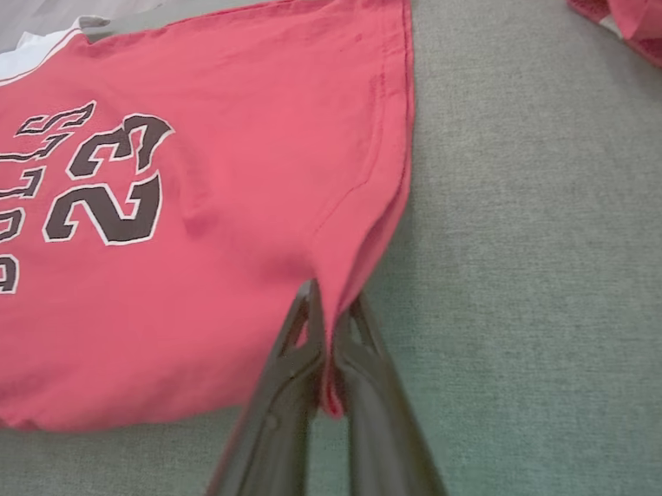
Q: Give a pixel on a red cloth, and its distance along the optical axis in m.
A: (202, 344), 0.170 m
Q: Say the depth of the point at (94, 323). (in m) Leave out the unit.
A: 0.198
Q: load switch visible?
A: No.
Q: How far is the point at (551, 154) from me, looking through this camera? (in m) Leave out the unit.
A: 0.206
